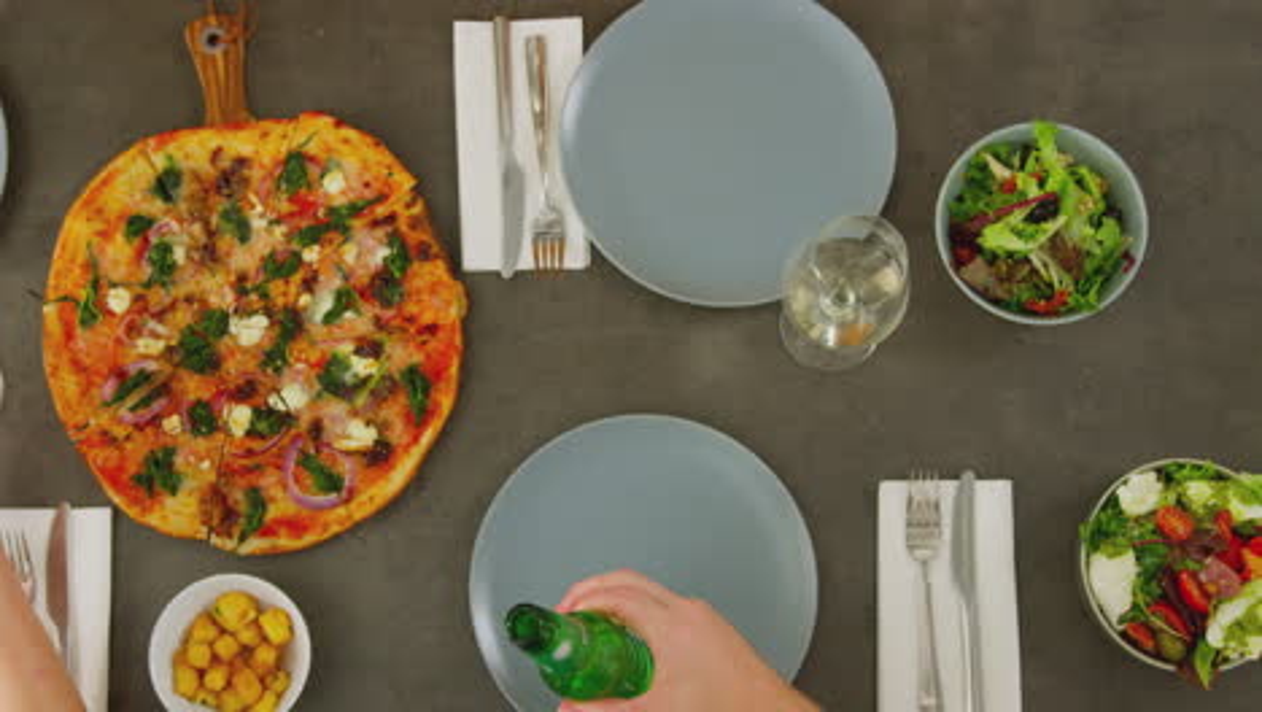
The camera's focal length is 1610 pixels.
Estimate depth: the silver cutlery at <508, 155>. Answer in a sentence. In this image, the depth of the silver cutlery at <508, 155> is roughly 1.30 m.
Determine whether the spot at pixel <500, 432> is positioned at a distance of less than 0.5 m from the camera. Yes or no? No
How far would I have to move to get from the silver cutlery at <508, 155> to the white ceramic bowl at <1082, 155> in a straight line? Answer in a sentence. Going straight from the silver cutlery at <508, 155> to the white ceramic bowl at <1082, 155> covers 0.45 m.
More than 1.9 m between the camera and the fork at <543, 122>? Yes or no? No
